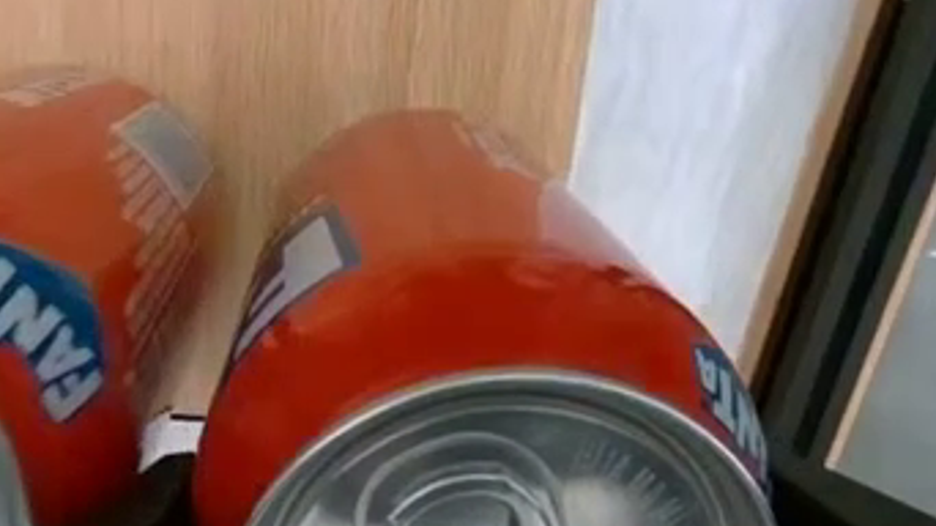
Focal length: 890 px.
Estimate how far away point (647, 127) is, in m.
0.236
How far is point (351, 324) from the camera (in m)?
0.089
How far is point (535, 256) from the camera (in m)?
0.092
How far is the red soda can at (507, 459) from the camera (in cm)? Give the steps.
True size: about 5.8 cm
Endpoints: (196, 500), (758, 427)
Size in pixels = sqrt((758 - 196)^2 + (500 - 427)^2) = 567 px
Depth = focal length * true size / size in pixels = 890 * 5.8 / 567 = 9.1 cm
